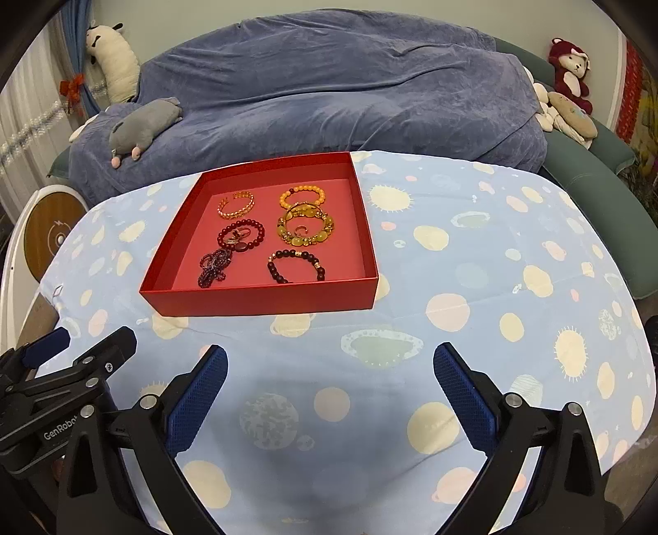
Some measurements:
Find the distance between the point at (344, 85) and the point at (330, 300). (Unit: mm)
Answer: My estimate is 1132 millimetres.
Please report the distance between the lens and the point at (330, 300). (Unit: mm)
Answer: Maybe 228 millimetres.
what is distance of the point at (527, 152) to the camera
(Unit: mm)
Answer: Looks like 737 millimetres.
What depth does the camera see the point at (344, 85) at? (Unit: mm)
Answer: Depth: 923 millimetres.
checking depth order, the point at (455, 370) or the point at (437, 420) nearer the camera?
Answer: The point at (455, 370), by the look of it.
Measure the point at (527, 152) to the point at (437, 420), straight line. (Unit: mm)
Answer: Roughly 1128 millimetres.
What depth does the camera see the point at (280, 436) at? (Unit: mm)
Answer: Roughly 177 millimetres.
How far is the point at (280, 436) to the point at (466, 159)? (Unit: mm)
Answer: Around 1004 millimetres.
